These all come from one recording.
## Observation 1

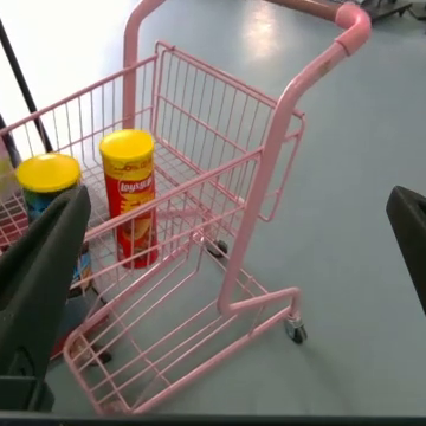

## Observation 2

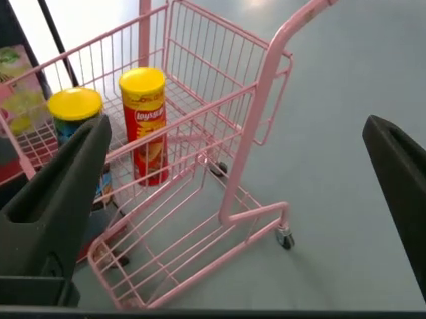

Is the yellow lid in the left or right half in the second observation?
left

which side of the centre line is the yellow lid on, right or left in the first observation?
left

